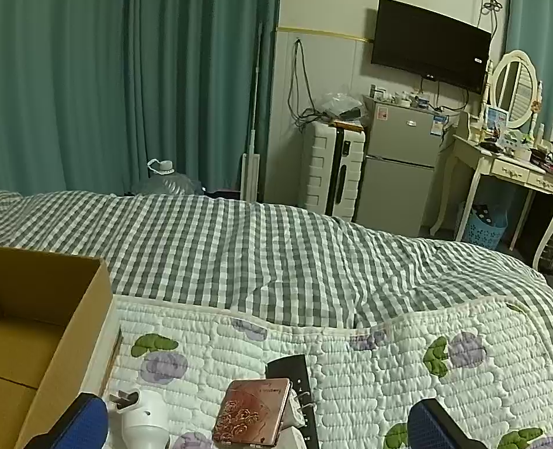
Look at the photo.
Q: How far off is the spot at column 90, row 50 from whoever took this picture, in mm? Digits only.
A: 1583
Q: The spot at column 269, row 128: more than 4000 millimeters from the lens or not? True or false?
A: false
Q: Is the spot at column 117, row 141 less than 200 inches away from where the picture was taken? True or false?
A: true
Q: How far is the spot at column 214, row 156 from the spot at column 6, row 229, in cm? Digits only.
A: 185.0
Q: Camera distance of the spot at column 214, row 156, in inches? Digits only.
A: 90.7
